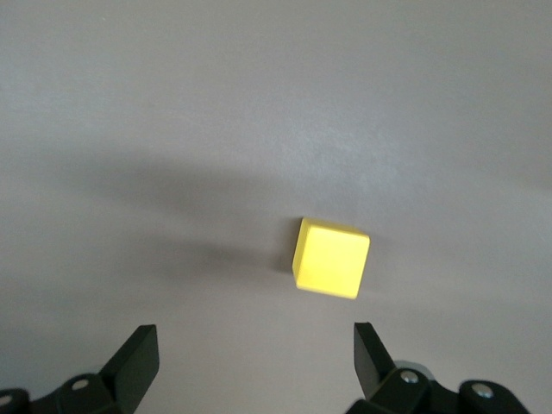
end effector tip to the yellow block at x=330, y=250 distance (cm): 11
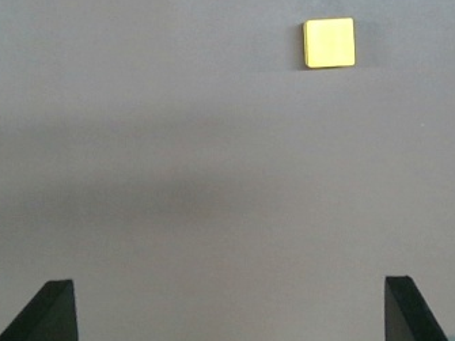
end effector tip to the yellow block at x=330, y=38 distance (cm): 42
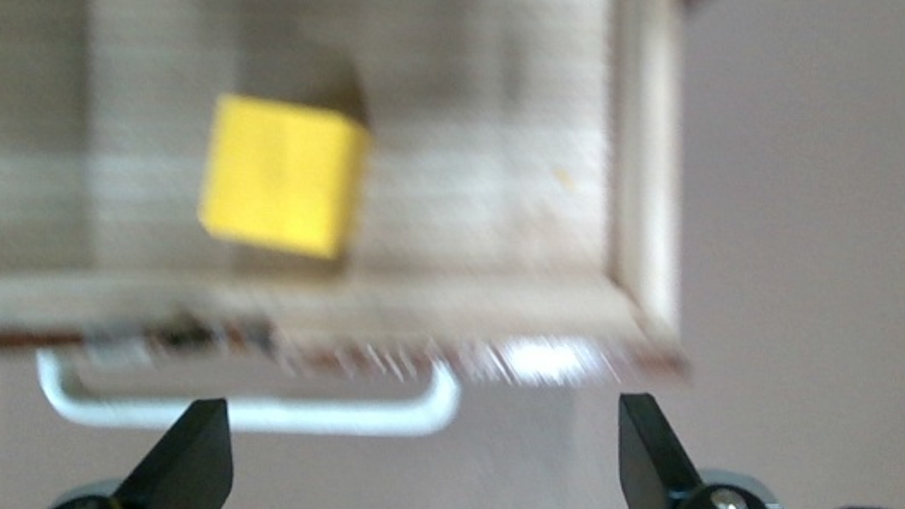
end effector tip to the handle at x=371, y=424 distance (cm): 11
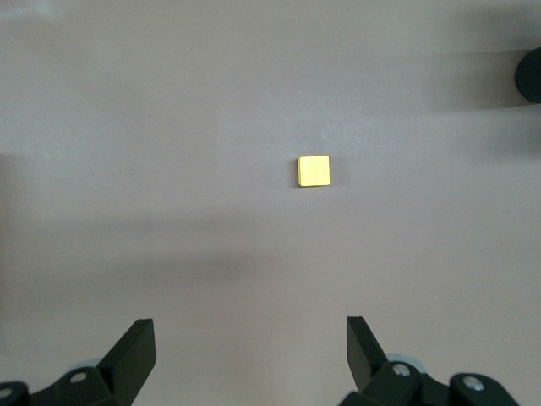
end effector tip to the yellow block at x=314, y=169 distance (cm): 42
